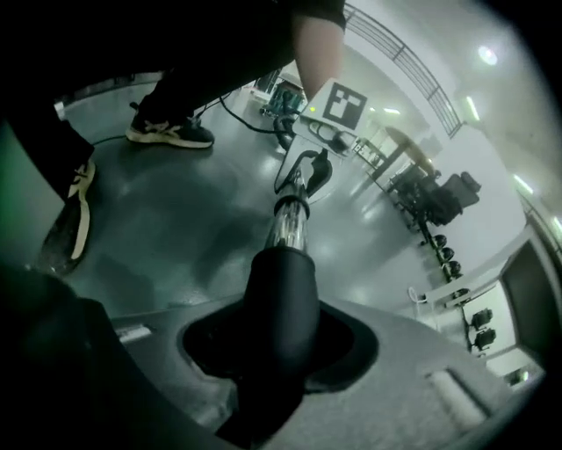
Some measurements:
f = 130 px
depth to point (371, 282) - 36.1 cm
